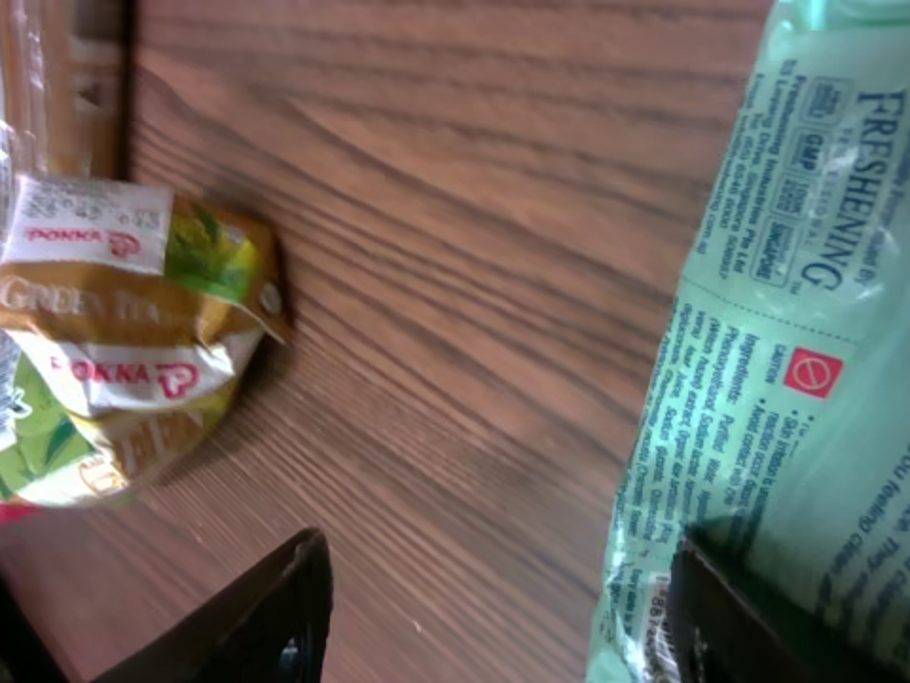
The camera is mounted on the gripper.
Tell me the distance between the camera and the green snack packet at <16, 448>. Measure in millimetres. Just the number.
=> 170
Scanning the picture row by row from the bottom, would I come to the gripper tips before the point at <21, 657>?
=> no
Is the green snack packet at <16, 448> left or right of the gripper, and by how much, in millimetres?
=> left 136
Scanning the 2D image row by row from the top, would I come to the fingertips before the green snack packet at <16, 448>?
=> no
